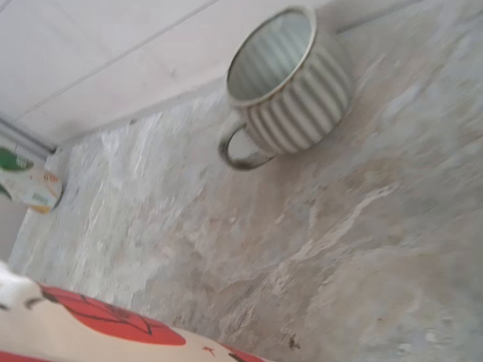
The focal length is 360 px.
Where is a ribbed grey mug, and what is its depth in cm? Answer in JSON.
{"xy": [292, 93], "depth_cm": 26.8}
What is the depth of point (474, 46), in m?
0.27
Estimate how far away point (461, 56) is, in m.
0.27
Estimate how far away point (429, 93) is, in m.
0.28
